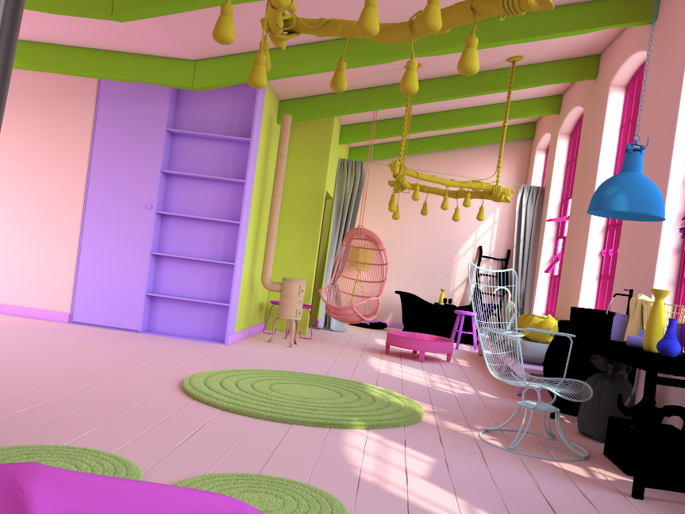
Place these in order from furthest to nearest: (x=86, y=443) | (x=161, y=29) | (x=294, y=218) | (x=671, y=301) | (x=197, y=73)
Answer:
(x=294, y=218)
(x=197, y=73)
(x=161, y=29)
(x=671, y=301)
(x=86, y=443)

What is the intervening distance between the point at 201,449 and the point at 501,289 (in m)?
9.72

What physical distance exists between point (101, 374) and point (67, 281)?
304 centimetres

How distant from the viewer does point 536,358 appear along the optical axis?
23.7 feet

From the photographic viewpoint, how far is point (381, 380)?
6.91 m

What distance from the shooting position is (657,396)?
18.0 ft

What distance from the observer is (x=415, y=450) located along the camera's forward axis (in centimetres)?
434

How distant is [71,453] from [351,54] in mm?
4967

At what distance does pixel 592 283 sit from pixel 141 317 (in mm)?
5256

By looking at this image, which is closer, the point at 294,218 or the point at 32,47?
the point at 32,47

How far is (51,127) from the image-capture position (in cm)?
816

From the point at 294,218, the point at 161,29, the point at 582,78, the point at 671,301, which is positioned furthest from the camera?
the point at 294,218

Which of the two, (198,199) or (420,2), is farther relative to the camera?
(198,199)

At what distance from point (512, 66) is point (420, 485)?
665 cm

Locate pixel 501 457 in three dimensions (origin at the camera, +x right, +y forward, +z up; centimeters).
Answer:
(102, 445, -129)

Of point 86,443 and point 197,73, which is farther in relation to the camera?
point 197,73

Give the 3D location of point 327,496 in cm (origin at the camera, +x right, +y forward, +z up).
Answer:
(-7, 320, -110)

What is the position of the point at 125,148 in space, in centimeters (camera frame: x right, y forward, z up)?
(-245, 806, 122)

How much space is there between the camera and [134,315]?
8024 mm

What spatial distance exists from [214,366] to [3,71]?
3545 millimetres

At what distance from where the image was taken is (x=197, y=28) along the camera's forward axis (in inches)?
252

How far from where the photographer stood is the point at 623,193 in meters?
4.76

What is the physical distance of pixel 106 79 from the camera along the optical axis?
7.43 meters
